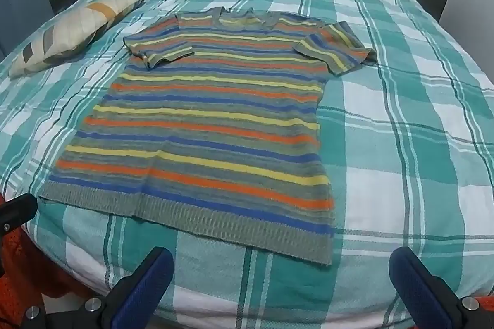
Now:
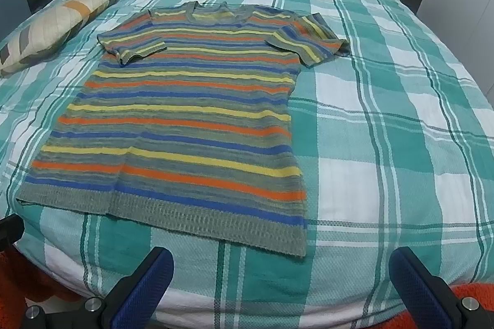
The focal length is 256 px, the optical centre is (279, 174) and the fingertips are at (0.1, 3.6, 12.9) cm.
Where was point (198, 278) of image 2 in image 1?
[222, 283]
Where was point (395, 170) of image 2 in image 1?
[421, 181]
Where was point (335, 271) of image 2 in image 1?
[358, 280]
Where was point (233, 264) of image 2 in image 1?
[259, 270]
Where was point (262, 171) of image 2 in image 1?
[290, 179]
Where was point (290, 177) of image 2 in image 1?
[318, 185]
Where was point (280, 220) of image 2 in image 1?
[307, 228]
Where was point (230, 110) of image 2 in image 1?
[258, 117]
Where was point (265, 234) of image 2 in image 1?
[292, 242]
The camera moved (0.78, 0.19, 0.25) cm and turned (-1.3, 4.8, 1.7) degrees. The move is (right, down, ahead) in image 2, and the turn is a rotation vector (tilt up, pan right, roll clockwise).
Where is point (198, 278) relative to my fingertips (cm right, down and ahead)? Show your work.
Same point in image 1: (222, 283)
Lens distortion: too large to triangulate
Estimated depth ≈ 24.1 cm
Right of the camera ≈ -8.4 cm
Down from the camera ≈ 10.7 cm
Offset = (right, down, depth) − fingertips = (-8.4, 10.7, 24.1) − (0.1, 3.6, 12.9) = (-8.5, 7.1, 11.2) cm
Is that point where the fingertips would close? no
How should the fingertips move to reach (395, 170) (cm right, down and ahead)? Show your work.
Same point in image 1: (421, 181)
Lens distortion: too large to triangulate
Estimated depth ≈ 30.6 cm
Right of the camera ≈ 15.0 cm
Down from the camera ≈ -0.5 cm
Offset = (right, down, depth) − fingertips = (15.0, -0.5, 30.6) − (0.1, 3.6, 12.9) = (14.9, -4.1, 17.7) cm
Is that point where the fingertips would close? no
